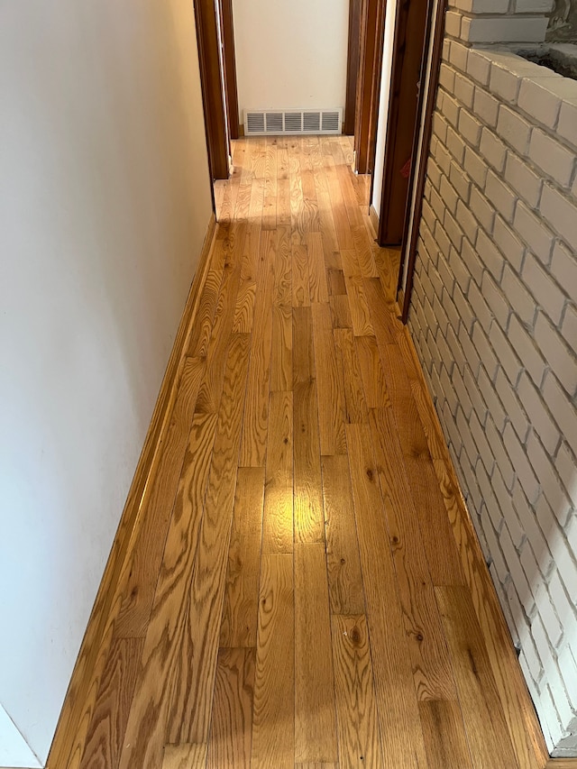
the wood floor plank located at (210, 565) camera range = 6.8 ft
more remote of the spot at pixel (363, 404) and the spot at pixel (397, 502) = The spot at pixel (363, 404)
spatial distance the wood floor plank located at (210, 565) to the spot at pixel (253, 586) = 0.4 ft
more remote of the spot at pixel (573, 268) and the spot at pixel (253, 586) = The spot at pixel (253, 586)
